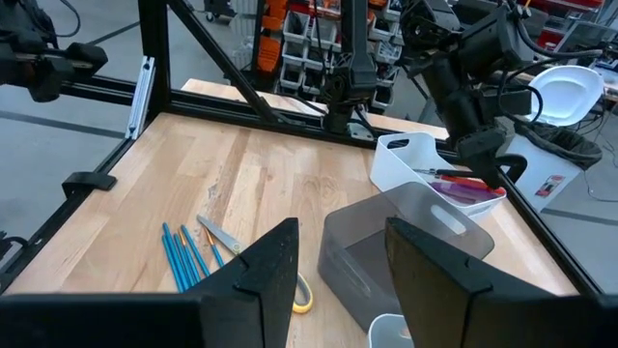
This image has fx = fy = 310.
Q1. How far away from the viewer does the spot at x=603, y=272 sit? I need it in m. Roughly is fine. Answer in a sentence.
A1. The camera is separated from the spot at x=603, y=272 by 1.86 meters.

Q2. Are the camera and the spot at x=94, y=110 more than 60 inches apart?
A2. Yep.

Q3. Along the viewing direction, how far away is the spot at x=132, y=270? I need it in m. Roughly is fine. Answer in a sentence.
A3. The spot at x=132, y=270 has a depth from the camera of 0.35 meters.

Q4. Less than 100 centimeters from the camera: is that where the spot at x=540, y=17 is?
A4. Nope.

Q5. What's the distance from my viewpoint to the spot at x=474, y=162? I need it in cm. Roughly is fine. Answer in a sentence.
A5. The distance between the lens and the spot at x=474, y=162 is 44 centimeters.

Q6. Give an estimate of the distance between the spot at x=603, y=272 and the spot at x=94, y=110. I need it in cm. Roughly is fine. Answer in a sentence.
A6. The actual distance between the spot at x=603, y=272 and the spot at x=94, y=110 is close to 342 centimeters.

